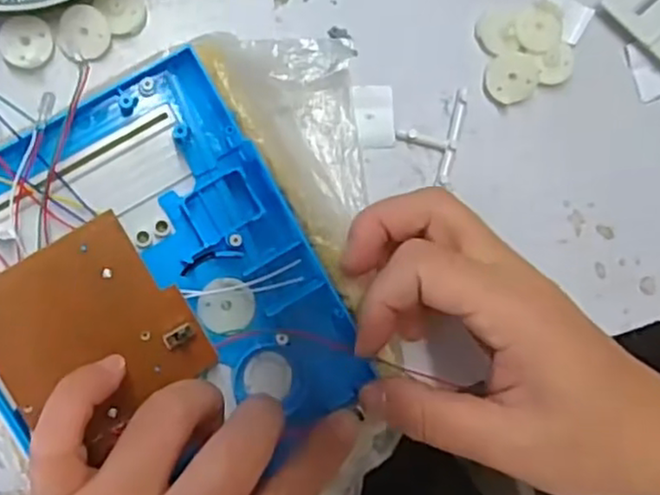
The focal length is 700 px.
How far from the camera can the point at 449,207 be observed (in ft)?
0.908

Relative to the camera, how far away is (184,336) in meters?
0.266

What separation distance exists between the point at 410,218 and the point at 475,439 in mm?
84

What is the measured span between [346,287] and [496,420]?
73 mm

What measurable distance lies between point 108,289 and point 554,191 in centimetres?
21.5

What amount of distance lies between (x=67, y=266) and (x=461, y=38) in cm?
21.0

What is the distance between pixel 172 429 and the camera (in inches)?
9.28

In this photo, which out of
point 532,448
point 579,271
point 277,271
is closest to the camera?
point 532,448

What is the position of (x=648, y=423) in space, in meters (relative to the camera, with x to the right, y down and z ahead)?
(0.105, 0.058, 0.251)

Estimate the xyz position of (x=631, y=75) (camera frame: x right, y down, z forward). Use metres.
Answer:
(0.145, -0.085, 0.351)

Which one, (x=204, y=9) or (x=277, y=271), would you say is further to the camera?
(x=204, y=9)

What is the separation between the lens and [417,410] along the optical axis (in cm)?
26.9

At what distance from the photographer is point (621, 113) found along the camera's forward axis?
0.351 meters

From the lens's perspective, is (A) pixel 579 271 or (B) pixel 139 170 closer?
(B) pixel 139 170

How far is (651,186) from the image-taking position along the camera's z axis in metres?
0.355

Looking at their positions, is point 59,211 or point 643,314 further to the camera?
point 643,314

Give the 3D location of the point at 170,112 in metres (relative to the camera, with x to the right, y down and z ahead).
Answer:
(-0.065, -0.055, 0.272)

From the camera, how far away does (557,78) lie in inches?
13.36

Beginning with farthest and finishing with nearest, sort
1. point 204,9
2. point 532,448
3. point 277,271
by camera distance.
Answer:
point 204,9, point 277,271, point 532,448

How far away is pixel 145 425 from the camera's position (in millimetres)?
236

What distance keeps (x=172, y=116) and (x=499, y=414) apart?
0.166m

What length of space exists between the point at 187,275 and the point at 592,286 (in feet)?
0.647

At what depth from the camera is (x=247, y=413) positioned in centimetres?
25.2
